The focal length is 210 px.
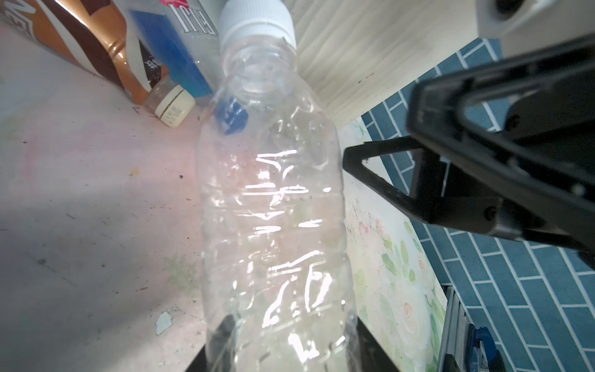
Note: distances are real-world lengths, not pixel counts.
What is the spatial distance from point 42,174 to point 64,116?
0.144 ft

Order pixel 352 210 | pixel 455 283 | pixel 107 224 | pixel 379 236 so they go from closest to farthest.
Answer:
pixel 107 224 → pixel 352 210 → pixel 379 236 → pixel 455 283

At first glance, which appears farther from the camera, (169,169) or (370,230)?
(370,230)

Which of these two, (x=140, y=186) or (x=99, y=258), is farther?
(x=140, y=186)

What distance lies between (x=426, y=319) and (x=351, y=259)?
0.25m

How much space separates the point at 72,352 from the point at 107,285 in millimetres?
34

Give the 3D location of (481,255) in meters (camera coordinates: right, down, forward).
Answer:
(0.476, 0.120, 0.516)

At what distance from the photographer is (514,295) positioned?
49.2 cm

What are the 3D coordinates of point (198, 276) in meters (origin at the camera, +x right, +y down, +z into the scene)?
(-0.073, 0.055, 0.167)

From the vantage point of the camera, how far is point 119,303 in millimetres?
133

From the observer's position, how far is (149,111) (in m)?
0.18

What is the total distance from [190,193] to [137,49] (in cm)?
10.7

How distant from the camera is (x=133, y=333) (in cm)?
13.2

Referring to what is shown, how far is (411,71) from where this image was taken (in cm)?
22.6

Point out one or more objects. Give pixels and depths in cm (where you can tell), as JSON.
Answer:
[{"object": "clear white-capped plastic bottle", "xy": [273, 209]}, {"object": "cream ribbed bin", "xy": [354, 64], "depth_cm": 21.2}]

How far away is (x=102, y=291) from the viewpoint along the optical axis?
0.13 meters

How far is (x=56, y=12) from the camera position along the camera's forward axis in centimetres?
12.5

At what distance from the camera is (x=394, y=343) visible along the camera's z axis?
0.31 meters
